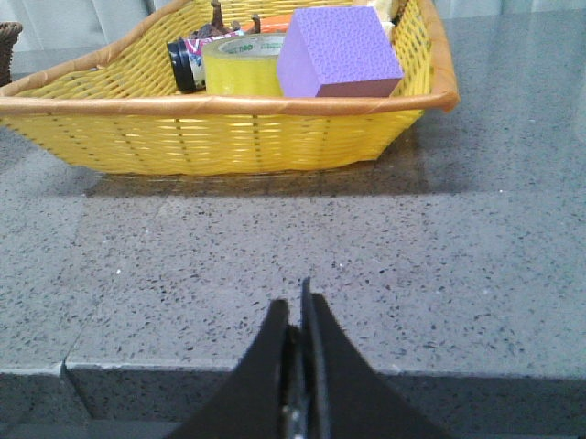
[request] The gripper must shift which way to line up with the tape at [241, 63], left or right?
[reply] left
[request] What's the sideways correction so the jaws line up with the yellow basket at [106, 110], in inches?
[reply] 4.4 in to the left
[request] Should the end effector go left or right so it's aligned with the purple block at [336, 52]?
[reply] right
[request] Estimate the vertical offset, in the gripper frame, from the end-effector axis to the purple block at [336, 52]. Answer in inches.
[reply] 2.5 in up
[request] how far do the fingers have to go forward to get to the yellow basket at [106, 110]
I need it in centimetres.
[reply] 17.4 cm
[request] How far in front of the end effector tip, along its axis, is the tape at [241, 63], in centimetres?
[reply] 26.9 cm
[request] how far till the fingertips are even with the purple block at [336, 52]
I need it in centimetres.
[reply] 21.1 cm
